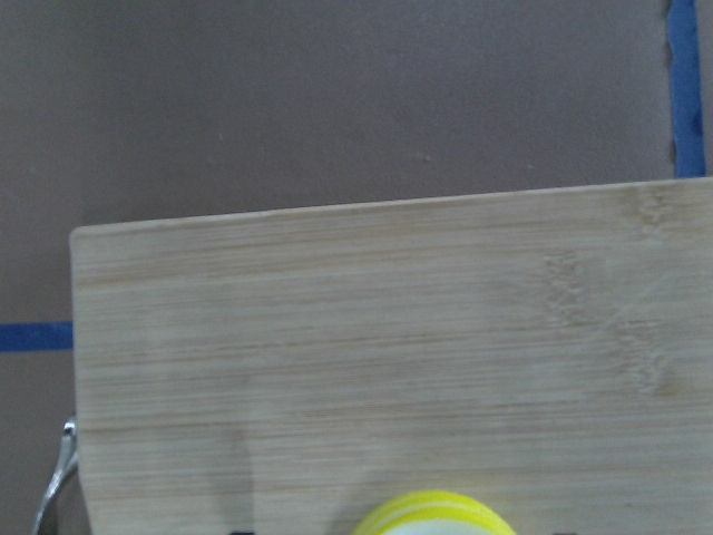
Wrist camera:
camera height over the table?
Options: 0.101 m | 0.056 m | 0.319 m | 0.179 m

0.179 m

